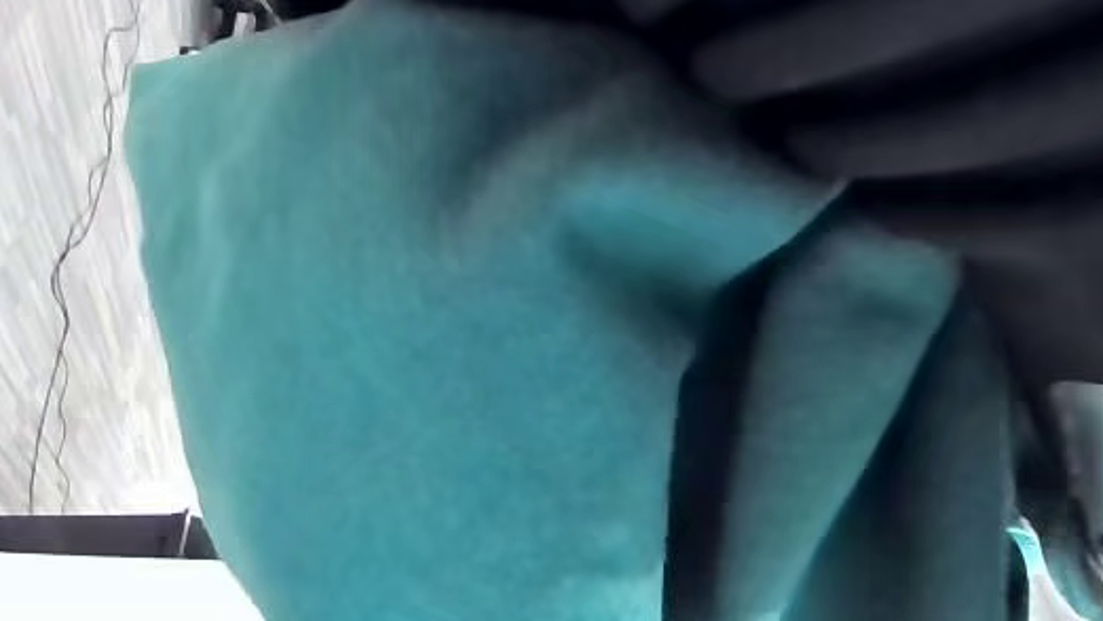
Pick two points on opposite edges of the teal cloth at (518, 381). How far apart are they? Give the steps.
Physical size ~ 9.8 cm
Endpoints: (186, 443), (959, 300)
Size in pixels = sqrt((959 - 186)**2 + (443 - 300)**2) = 786 px
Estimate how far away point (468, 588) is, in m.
0.07
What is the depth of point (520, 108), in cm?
6.4
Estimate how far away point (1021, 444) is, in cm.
7.9
